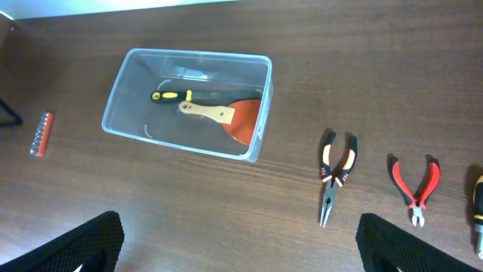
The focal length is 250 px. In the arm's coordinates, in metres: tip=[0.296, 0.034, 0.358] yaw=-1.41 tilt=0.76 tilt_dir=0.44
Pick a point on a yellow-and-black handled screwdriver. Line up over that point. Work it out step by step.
Yellow-and-black handled screwdriver: at (478, 188)
Going straight down, the gripper lands at: (292, 214)
Error right in the image ≈ 0.274 m
Error up in the image ≈ 0.040 m
Image right, in the arm's axes = (cos(yaw), sin(yaw)) = (cos(-1.41), sin(-1.41)) = (0.160, -0.987)
Image up, in the arm's axes = (-sin(yaw), cos(yaw)) = (0.987, 0.160)
Move = error right × image right + error up × image up = 0.274 × (0.160, -0.987) + 0.040 × (0.987, 0.160) = (0.083, -0.264) m
Goal = tip + move = (0.296, 0.034) + (0.083, -0.264) = (0.379, -0.230) m
Length of the move = √(0.083² + (-0.264)²) = 0.277 m
Lined up before the move (within 0.02 m)? 0.277 ≥ 0.02, so no
